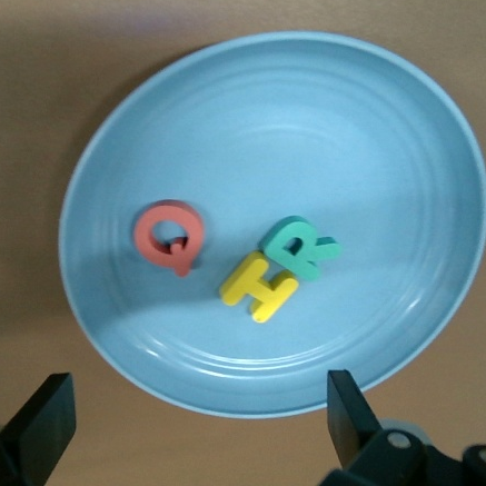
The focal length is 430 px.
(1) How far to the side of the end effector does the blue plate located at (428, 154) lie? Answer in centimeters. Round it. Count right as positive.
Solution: +10
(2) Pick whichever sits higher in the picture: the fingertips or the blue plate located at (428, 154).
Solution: the blue plate located at (428, 154)
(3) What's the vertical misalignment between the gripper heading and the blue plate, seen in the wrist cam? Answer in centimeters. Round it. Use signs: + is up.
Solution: +9
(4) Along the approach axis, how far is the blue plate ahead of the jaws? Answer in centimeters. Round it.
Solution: 4
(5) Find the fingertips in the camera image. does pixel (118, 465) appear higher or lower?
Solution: lower
